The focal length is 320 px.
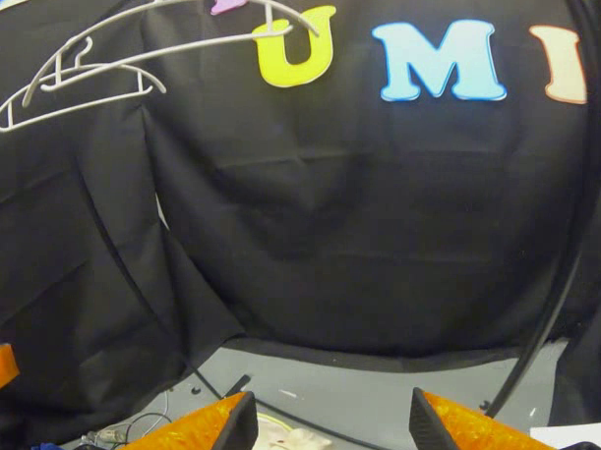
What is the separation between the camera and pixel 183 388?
4.090 feet

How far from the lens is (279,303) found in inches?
45.69

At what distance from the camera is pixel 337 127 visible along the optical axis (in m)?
0.842

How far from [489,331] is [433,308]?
0.271 meters

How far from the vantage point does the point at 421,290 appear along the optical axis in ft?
3.145

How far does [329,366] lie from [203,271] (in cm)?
69.9

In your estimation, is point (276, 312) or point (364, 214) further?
point (276, 312)

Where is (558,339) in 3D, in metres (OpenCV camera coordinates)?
(1.097, 0.516, 0.913)

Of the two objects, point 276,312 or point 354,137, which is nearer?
point 354,137

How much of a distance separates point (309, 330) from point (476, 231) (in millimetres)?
768

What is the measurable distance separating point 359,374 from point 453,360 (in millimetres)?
404

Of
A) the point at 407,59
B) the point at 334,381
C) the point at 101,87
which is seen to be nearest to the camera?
the point at 407,59

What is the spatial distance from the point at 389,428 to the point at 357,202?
0.886 m

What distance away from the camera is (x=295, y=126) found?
88.1 cm

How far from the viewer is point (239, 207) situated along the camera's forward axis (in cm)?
105.5

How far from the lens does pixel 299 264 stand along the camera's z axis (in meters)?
1.058

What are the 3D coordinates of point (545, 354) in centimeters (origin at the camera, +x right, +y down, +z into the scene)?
(102.3, 58.1, 90.5)

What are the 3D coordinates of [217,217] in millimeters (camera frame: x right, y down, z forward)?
(-288, -34, 1071)

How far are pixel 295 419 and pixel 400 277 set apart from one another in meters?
0.730

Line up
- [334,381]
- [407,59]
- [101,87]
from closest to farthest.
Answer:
1. [407,59]
2. [101,87]
3. [334,381]

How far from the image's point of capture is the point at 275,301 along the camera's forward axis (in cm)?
116.1

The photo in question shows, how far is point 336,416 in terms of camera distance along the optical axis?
0.955 m

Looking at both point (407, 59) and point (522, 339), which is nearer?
point (407, 59)
